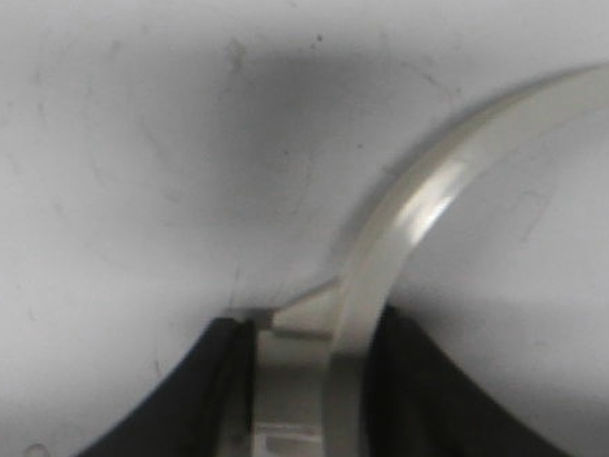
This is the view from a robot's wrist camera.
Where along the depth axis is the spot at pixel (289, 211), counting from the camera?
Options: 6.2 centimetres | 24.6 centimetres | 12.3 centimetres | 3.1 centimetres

12.3 centimetres

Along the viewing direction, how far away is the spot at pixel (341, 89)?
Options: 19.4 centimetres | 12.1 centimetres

12.1 centimetres

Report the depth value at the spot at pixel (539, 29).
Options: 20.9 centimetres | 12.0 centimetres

12.0 centimetres

